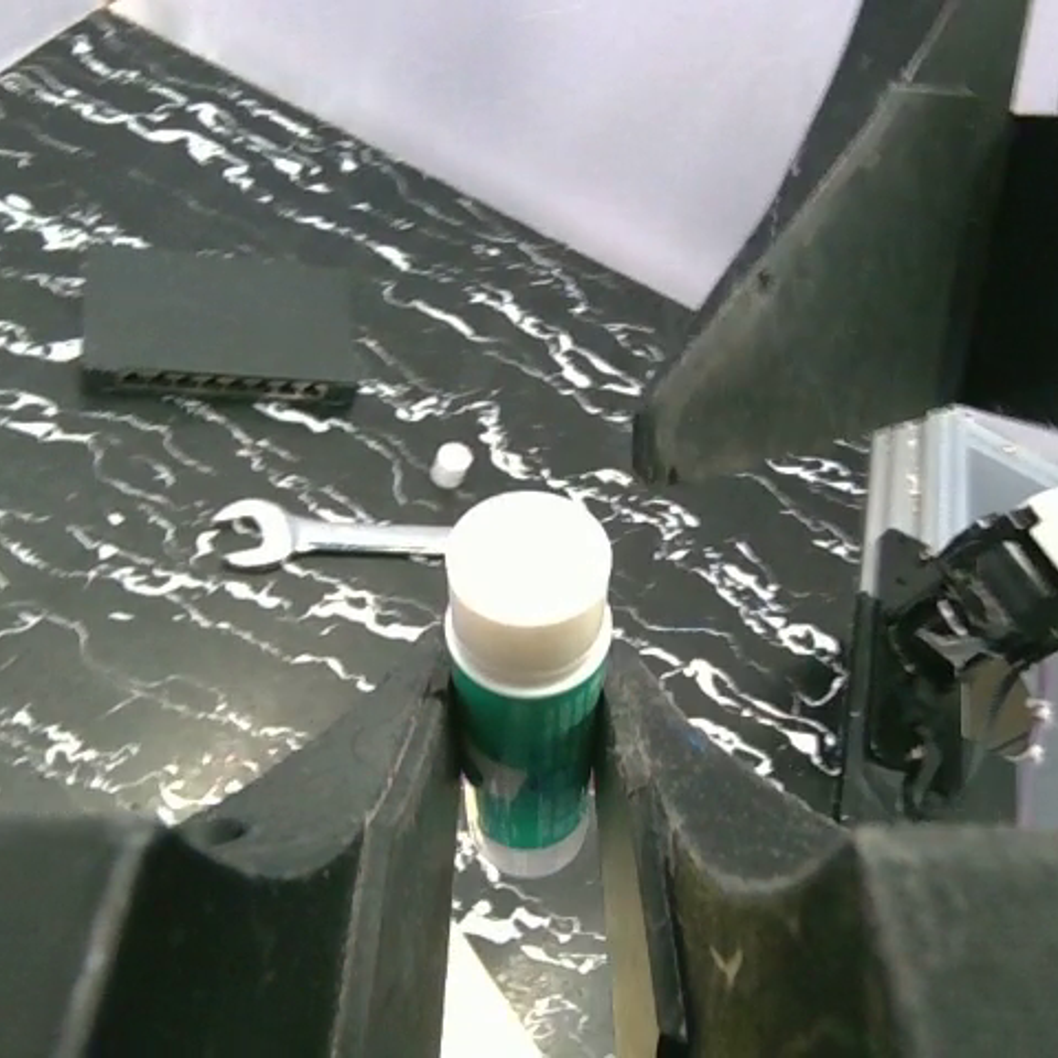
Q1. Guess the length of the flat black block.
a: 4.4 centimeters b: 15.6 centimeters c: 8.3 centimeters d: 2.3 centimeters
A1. b

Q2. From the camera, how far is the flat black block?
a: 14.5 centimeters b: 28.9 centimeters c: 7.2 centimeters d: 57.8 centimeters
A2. d

